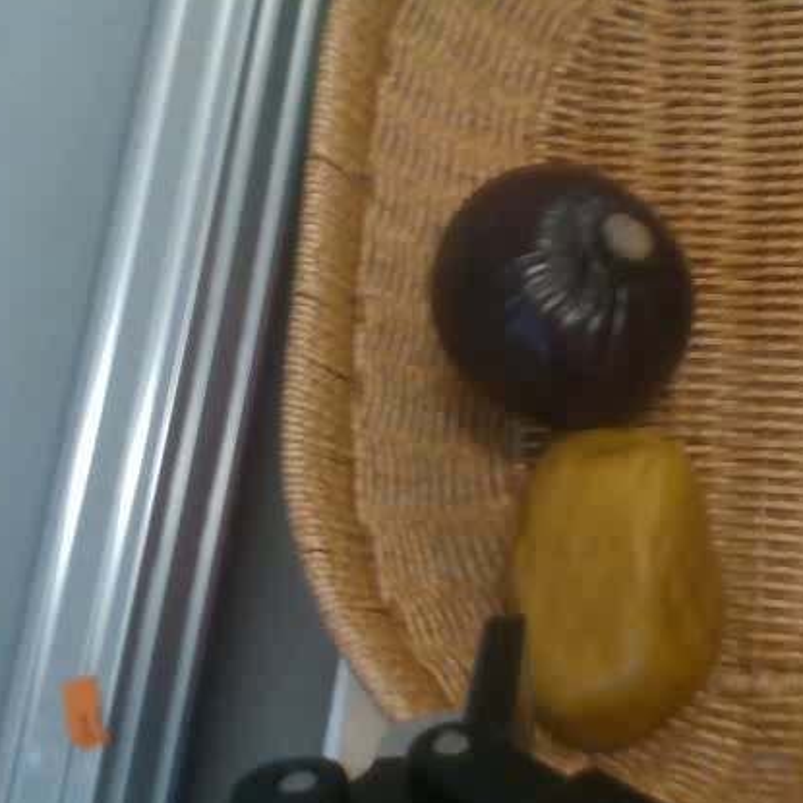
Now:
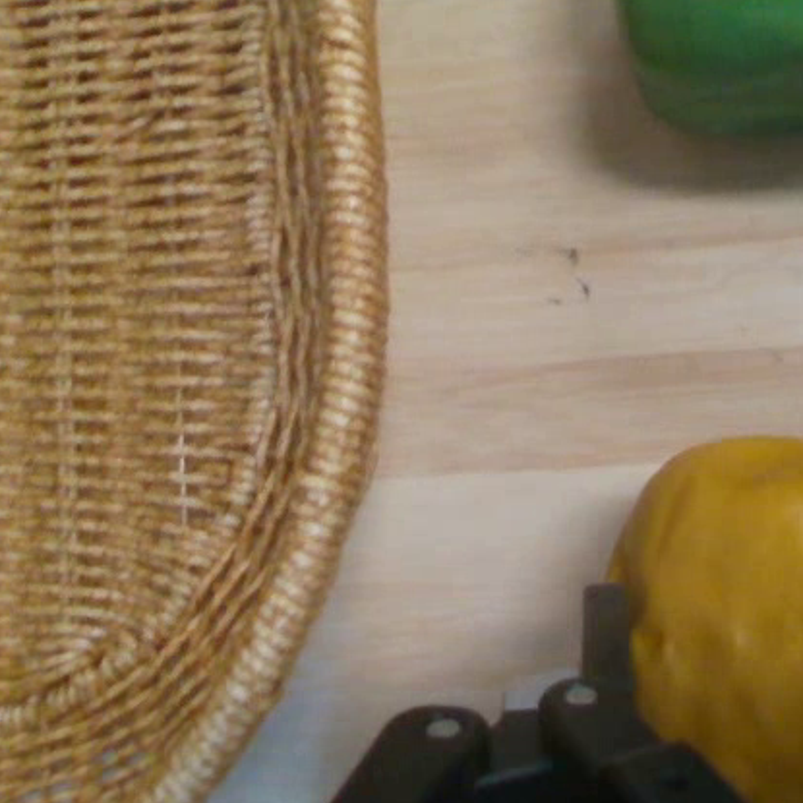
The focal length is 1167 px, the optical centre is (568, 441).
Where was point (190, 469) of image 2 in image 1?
out of view
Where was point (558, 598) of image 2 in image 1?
out of view
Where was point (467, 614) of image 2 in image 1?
out of view
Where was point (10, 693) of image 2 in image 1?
out of view
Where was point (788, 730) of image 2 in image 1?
out of view
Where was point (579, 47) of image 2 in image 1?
out of view
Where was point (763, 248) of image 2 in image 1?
out of view
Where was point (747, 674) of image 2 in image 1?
out of view
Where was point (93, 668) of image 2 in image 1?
out of view
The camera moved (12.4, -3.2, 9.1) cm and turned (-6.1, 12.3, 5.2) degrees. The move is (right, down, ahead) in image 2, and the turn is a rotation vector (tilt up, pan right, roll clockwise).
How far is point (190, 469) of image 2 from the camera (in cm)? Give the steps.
In image 1: out of view, so can't triangulate
Depth ≈ 26.8 cm
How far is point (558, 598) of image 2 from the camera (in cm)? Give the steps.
In image 1: out of view, so can't triangulate
Depth ≈ 26.0 cm
